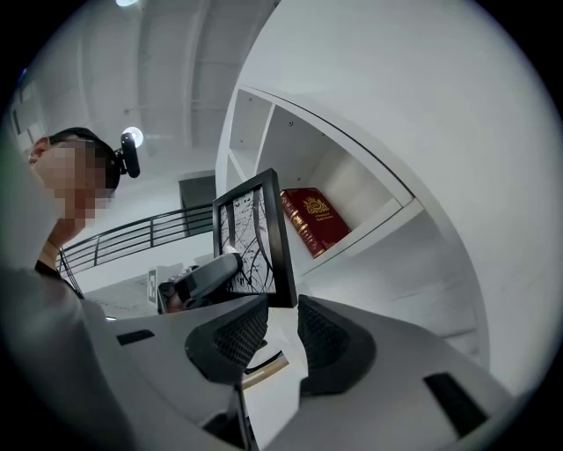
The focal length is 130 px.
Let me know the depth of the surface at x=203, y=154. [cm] 339.3 centimetres
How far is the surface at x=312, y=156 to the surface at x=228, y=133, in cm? 139.7 centimetres
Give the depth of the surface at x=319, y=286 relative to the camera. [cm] 65.8 centimetres
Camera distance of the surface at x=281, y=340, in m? 0.731 metres
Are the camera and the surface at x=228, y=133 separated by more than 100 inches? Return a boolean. false
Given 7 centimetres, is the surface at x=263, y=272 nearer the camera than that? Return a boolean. false
